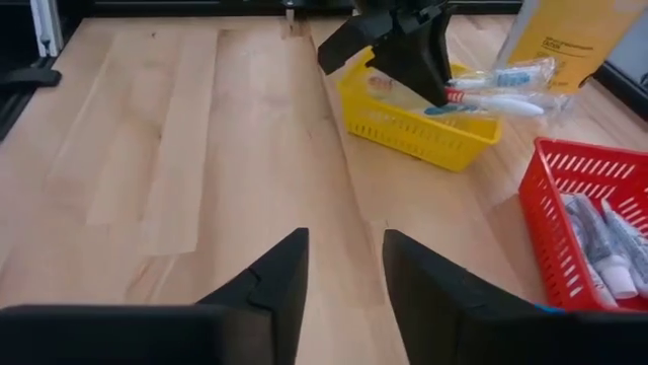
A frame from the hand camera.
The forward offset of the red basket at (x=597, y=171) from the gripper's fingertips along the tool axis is 7 inches.
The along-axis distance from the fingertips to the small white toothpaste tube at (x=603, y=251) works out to 5 inches.
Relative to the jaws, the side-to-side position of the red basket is 9 inches to the right.
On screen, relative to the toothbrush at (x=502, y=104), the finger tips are lower.
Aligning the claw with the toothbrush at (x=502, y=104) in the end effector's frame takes 6 inches to the right and 1 inch up.
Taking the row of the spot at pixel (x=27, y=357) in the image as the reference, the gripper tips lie above it.
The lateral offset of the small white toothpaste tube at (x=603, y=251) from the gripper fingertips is 8 inches to the right.
